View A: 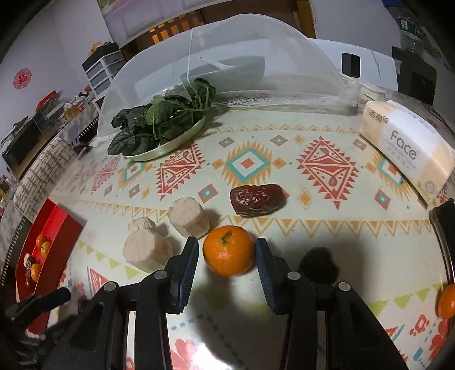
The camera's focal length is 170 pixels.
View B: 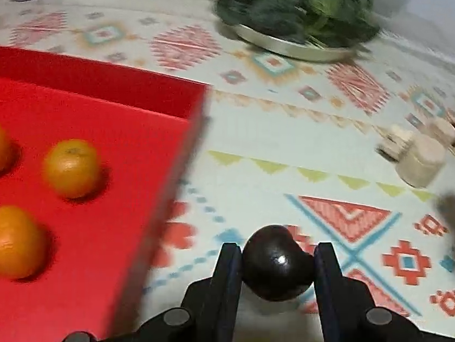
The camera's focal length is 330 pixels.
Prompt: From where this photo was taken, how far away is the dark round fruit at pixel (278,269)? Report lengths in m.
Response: 0.110

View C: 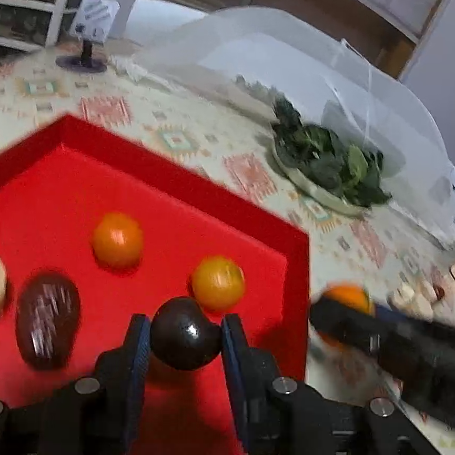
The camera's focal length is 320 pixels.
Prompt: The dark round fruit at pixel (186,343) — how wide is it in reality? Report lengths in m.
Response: 0.028

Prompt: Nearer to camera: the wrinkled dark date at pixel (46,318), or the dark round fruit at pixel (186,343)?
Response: dark round fruit

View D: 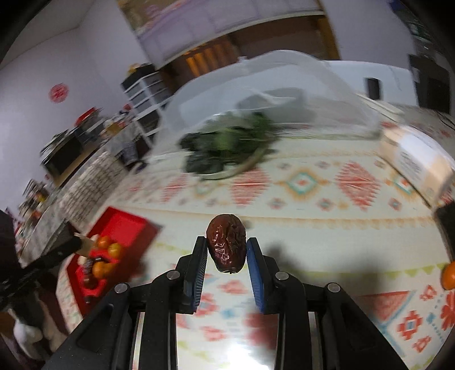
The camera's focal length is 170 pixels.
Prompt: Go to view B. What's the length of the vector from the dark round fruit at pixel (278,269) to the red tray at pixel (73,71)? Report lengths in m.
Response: 0.208

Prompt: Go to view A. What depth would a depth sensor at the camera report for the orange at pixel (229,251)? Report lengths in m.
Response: 0.105

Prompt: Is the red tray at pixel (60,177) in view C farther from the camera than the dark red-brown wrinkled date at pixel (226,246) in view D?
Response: yes

